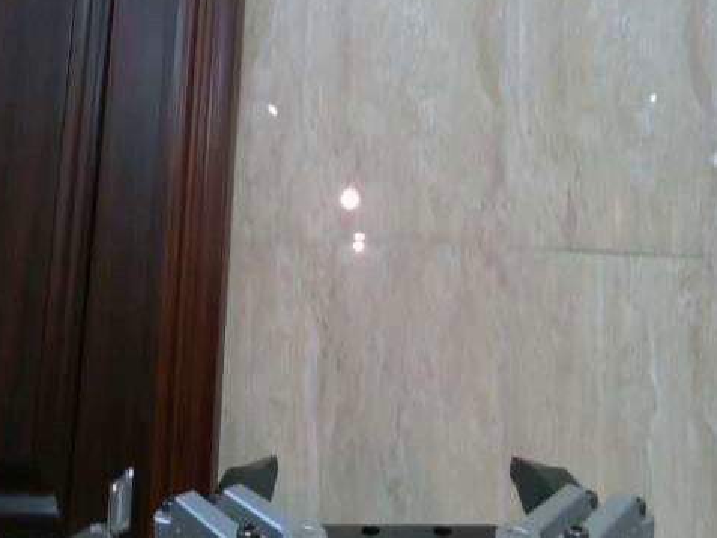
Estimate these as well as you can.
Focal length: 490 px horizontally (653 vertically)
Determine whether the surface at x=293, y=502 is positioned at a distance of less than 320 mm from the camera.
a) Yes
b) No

b) No

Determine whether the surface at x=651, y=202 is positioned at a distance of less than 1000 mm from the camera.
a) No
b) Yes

b) Yes

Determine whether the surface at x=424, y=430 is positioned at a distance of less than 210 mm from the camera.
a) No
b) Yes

a) No

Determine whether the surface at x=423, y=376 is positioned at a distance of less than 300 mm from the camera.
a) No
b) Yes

a) No

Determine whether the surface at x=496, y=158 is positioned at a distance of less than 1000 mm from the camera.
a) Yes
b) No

a) Yes

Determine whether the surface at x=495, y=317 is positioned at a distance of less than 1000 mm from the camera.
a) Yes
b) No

a) Yes

